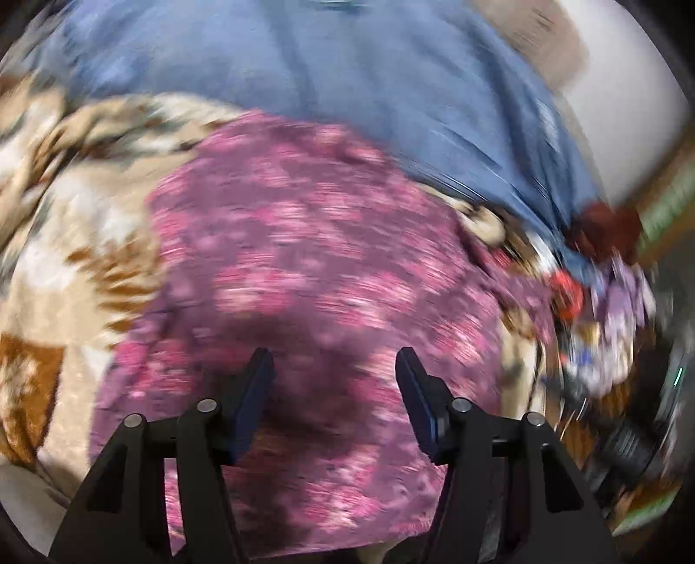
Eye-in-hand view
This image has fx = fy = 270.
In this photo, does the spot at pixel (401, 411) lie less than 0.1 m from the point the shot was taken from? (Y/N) N
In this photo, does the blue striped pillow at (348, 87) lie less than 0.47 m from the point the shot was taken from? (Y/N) Y
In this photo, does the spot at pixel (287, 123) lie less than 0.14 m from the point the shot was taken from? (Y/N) N
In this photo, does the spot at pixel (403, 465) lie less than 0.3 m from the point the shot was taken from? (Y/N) Y
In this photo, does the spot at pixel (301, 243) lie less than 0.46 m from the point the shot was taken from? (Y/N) Y
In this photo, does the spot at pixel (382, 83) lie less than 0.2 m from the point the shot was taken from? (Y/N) N
